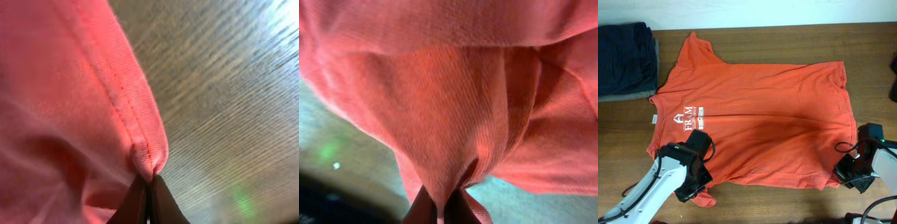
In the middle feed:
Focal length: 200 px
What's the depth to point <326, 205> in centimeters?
The picture puts point <326, 205> at a depth of 16 centimeters.
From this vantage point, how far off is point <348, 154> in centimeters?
Along the camera's viewing axis, point <348, 154> is 14 centimeters out.
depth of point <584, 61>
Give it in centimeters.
The distance between the lens and point <584, 61> is 8 centimeters.
